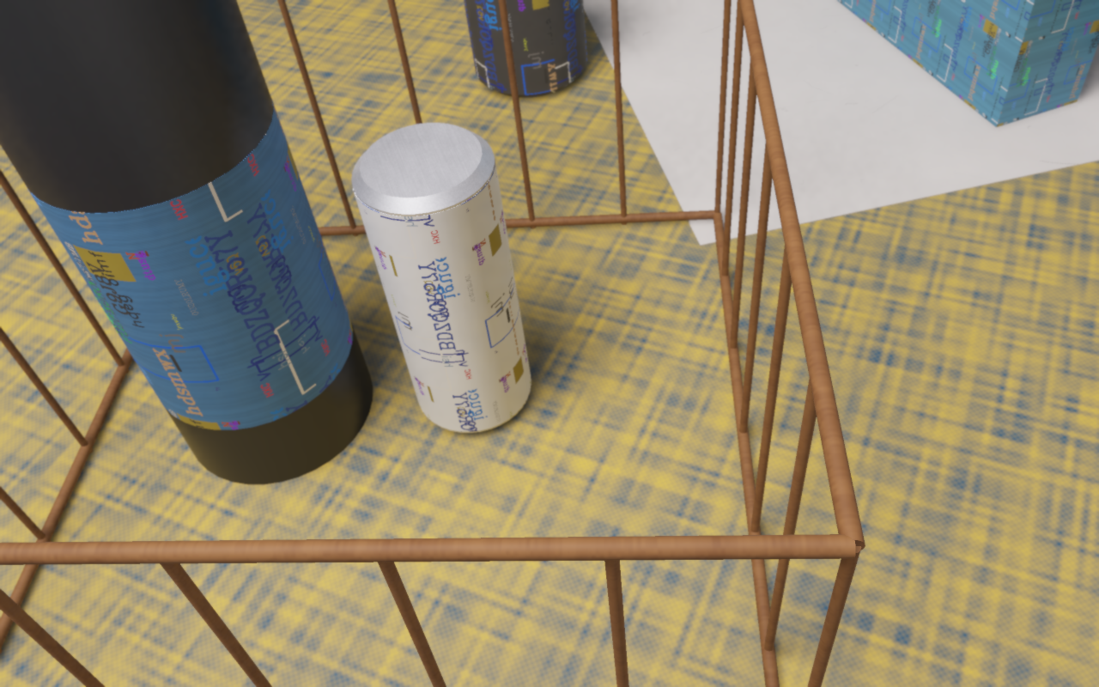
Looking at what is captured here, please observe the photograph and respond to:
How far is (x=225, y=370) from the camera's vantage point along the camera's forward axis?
1.190 ft

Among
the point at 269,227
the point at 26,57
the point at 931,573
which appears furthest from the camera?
the point at 931,573

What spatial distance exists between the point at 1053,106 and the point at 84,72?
1.666 ft

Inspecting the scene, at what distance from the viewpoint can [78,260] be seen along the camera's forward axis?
1.086 ft

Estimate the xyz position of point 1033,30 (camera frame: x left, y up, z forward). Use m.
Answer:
(-0.255, 0.165, 0.497)

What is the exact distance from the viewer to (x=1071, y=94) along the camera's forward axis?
0.542 metres

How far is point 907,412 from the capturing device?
1.354 ft

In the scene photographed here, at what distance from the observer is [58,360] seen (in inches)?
19.05

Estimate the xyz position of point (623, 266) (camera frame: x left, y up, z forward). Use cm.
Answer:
(-3.9, 4.0, 49.2)

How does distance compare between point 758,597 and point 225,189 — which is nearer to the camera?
point 225,189

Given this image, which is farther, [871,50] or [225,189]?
[871,50]

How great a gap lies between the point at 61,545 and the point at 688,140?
43.1 cm

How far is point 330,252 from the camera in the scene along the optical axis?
1.712ft

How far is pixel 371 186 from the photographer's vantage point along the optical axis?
335 mm

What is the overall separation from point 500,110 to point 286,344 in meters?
0.284

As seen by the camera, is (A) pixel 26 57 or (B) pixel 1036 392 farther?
(B) pixel 1036 392

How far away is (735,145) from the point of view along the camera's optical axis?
0.414 m

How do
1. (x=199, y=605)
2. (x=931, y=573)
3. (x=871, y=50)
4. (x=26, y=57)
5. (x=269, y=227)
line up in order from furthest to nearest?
(x=871, y=50) > (x=931, y=573) > (x=269, y=227) > (x=26, y=57) > (x=199, y=605)

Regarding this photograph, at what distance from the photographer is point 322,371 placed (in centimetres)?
39.3

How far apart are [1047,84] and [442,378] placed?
38.5 cm

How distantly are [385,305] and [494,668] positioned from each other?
20.7cm

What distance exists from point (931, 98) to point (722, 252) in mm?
191

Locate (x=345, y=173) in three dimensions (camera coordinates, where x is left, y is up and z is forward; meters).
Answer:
(0.123, 0.102, 0.570)
